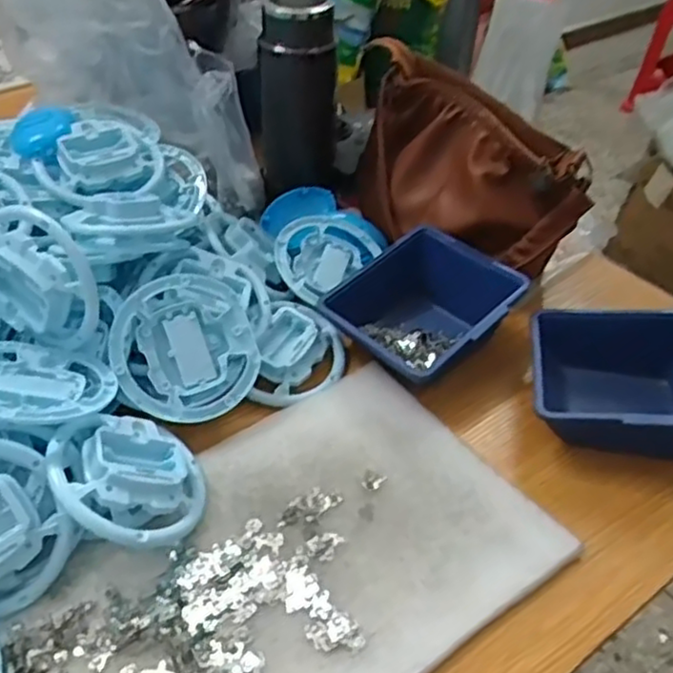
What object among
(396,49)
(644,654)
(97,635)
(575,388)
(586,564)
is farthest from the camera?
(644,654)

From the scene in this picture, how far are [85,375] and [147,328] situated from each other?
0.053m

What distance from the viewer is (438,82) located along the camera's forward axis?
2.027 ft

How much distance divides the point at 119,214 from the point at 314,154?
0.235 m

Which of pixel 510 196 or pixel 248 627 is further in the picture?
pixel 510 196

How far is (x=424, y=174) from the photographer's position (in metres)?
0.631

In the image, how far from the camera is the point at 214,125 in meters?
0.643

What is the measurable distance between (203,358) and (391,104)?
0.300 m

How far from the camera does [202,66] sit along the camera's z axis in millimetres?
640

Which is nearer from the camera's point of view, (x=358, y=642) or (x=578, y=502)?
(x=358, y=642)

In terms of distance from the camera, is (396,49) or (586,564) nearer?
(586,564)

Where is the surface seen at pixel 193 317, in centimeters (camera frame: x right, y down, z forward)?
(-10.5, -1.4, 50.8)

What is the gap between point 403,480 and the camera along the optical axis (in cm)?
48.4

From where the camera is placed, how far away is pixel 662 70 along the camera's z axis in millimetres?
2159

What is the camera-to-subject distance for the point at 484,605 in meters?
0.415

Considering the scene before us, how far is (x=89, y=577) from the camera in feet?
1.401

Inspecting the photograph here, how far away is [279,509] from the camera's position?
1.521 ft

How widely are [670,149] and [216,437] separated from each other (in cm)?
140.3

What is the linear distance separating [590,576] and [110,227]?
1.324 ft

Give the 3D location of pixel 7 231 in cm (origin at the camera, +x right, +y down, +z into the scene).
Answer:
(-22.2, -7.1, 46.7)

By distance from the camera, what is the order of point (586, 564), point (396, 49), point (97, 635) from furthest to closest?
point (396, 49)
point (586, 564)
point (97, 635)

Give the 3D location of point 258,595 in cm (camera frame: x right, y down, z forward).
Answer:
(-4.7, 15.6, 41.8)

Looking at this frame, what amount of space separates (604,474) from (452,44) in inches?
17.69
